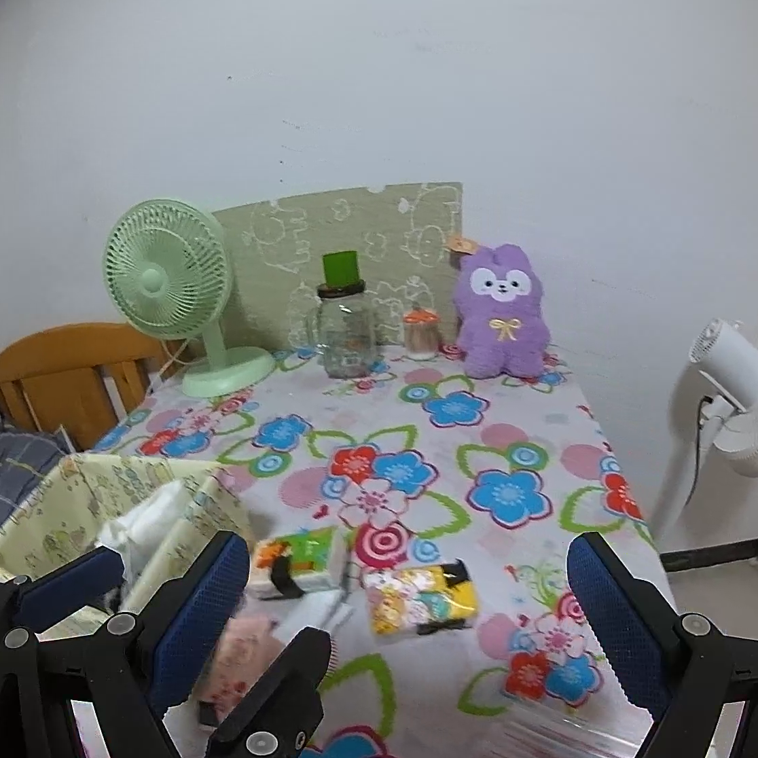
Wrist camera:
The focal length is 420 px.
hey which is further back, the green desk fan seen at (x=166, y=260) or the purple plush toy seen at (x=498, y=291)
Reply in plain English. Farther: the purple plush toy
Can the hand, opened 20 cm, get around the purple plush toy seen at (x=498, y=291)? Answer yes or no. yes
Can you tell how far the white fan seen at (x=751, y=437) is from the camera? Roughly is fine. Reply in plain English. About 51 cm.
